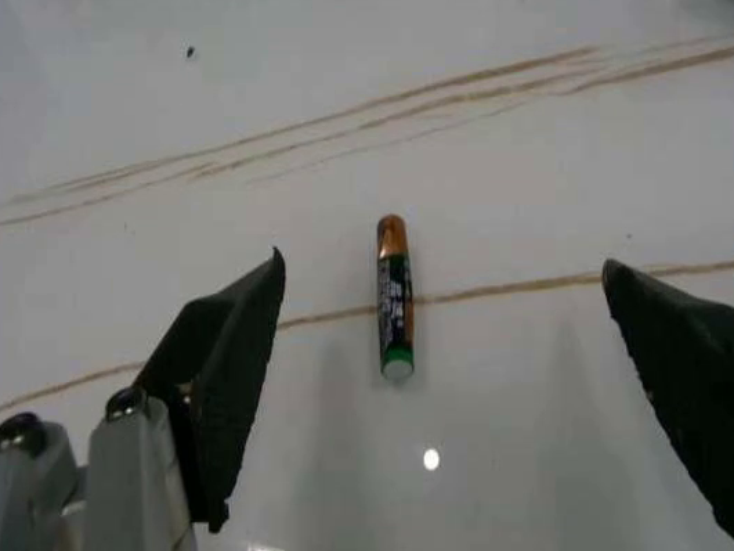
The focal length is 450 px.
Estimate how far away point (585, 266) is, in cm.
14.5
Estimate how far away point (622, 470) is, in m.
0.115
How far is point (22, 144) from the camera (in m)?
0.214
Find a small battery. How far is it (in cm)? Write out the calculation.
Location: (393, 298)
Endpoints: (376, 299), (412, 299)
Size in pixels = 412 - 376 = 36 px
Physical size ~ 1.1 cm
Distance from the camera = focal length * physical size / size in pixels = 450 * 1.1 / 36 = 13.8 cm
